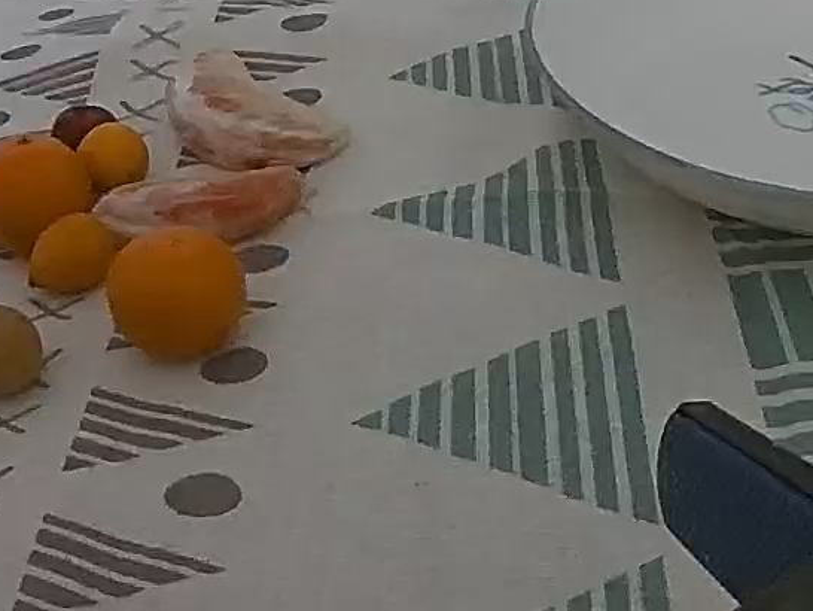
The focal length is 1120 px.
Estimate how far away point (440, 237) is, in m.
0.337
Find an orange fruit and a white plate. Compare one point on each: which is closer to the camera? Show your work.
Orange fruit: pixel (177, 289), depth ≈ 29.9 cm
White plate: pixel (806, 67), depth ≈ 37.9 cm
Compare the depths: 29.9 < 37.9
Closer to the camera: orange fruit
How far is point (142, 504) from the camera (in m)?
0.265
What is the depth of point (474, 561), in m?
0.236
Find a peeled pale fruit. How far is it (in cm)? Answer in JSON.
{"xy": [219, 108], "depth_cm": 39.0}
